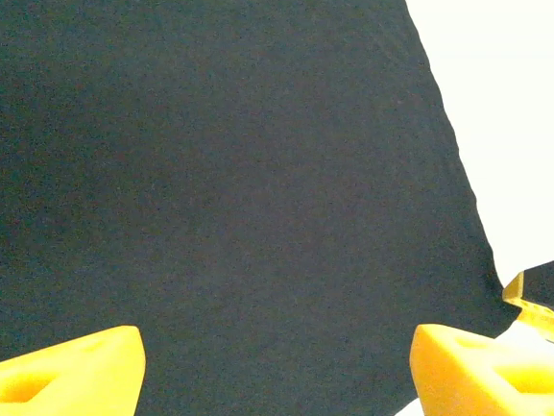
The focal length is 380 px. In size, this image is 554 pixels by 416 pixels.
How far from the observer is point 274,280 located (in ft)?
0.89

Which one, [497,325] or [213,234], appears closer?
[213,234]

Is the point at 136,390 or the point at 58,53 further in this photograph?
the point at 58,53

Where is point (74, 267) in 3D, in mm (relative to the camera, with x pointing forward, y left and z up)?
(198, 108, -32)

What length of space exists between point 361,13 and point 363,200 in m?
0.24

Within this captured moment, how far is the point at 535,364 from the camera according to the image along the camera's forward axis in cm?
7.2

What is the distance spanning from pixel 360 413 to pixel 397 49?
0.42 m

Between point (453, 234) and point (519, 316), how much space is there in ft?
0.44

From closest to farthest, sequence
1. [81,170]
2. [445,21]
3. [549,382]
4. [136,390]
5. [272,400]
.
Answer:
1. [549,382]
2. [136,390]
3. [81,170]
4. [272,400]
5. [445,21]

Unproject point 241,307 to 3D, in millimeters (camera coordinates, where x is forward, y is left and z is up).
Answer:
(251, 24, -66)

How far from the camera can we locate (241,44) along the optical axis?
12.43 inches

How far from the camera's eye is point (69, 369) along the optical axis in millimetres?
70

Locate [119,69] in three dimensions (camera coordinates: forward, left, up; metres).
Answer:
(0.243, 0.103, 0.090)

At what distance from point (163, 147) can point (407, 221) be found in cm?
25.9

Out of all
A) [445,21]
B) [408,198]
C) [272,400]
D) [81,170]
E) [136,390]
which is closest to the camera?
[136,390]

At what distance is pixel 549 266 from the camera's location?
40.5 centimetres

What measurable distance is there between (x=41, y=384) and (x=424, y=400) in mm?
83

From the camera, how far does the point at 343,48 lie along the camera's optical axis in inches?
16.00

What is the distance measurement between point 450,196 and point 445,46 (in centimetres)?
25.6

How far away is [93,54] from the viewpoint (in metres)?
0.23

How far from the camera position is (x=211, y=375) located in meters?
0.23

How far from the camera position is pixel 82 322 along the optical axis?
0.19 metres
